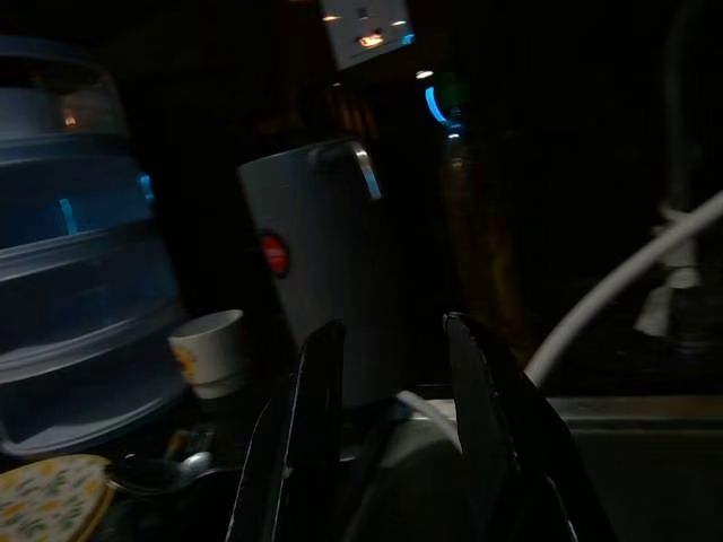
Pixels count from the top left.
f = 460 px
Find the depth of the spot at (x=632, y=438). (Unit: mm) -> 331mm
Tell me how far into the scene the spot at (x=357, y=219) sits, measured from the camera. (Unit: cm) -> 37.6cm
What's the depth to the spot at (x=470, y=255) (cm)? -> 39.3cm
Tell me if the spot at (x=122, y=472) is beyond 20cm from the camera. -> yes
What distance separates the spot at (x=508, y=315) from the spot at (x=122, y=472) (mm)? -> 336mm
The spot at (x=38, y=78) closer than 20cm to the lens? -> no
